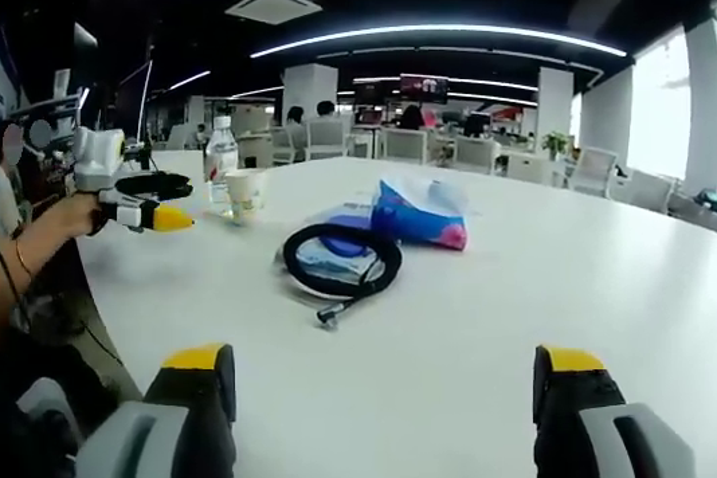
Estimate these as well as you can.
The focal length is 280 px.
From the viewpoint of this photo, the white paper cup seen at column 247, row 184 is 41.8 centimetres away.
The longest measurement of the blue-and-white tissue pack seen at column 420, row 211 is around 12.7 centimetres.
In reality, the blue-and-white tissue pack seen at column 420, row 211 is 8.9 centimetres wide.
